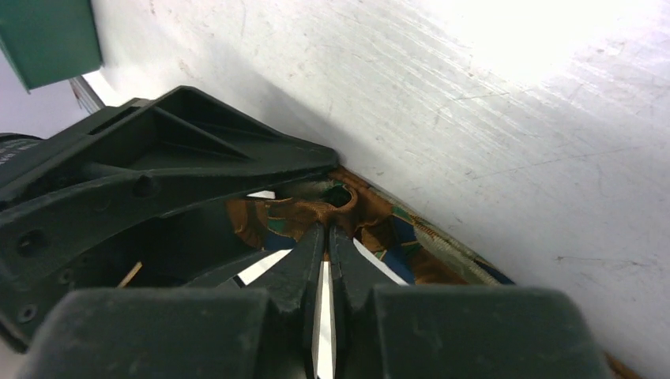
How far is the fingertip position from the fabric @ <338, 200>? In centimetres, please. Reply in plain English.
The straight-line distance between the gripper tips and the fabric @ <338, 200> is 1.6 centimetres.
